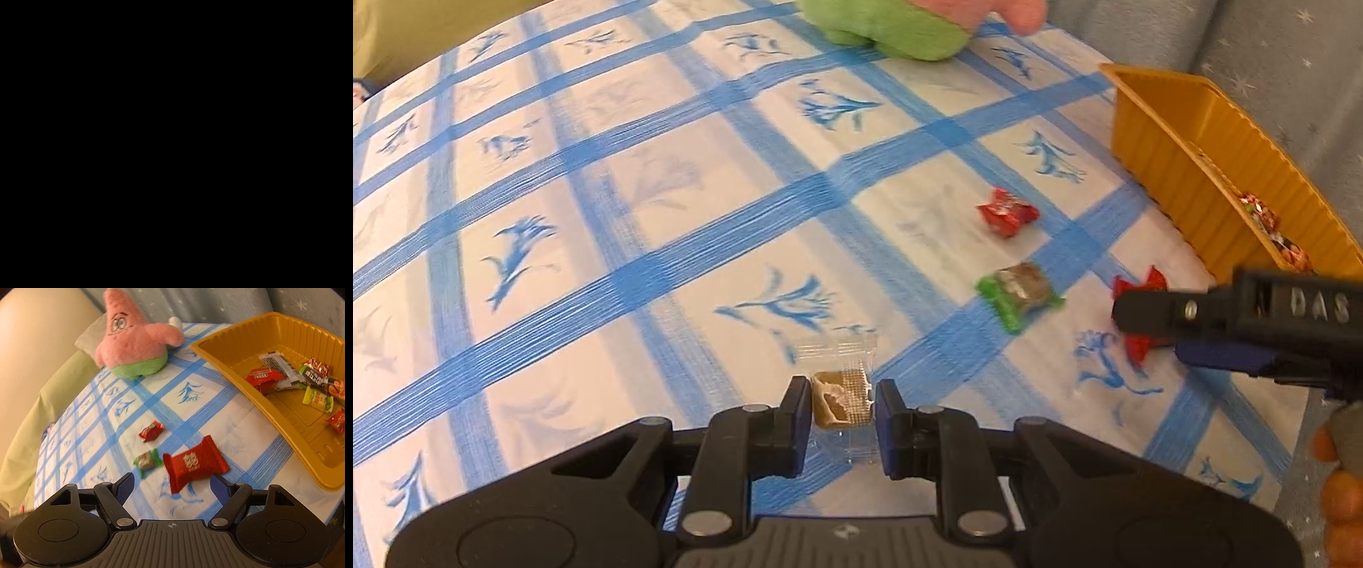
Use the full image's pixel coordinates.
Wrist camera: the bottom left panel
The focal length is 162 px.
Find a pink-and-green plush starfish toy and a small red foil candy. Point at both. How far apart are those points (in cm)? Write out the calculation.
Pink-and-green plush starfish toy: pixel (134, 344), depth: about 28.8 cm
Small red foil candy: pixel (152, 431), depth: about 24.3 cm
Offset across the image: about 19.0 cm
Depth offset = 28.8 - 24.3 = 4.5 cm
Total distance = sqrt(offset across the image^2 + depth offset^2) = sqrt(19.0^2 + 4.5^2) = 19.5 cm
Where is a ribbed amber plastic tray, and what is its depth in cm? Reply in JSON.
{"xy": [287, 437], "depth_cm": 9.6}
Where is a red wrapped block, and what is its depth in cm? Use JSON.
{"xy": [264, 377], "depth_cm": 16.0}
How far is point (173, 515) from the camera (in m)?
0.171
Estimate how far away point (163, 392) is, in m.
0.309
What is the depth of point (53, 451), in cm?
47.2
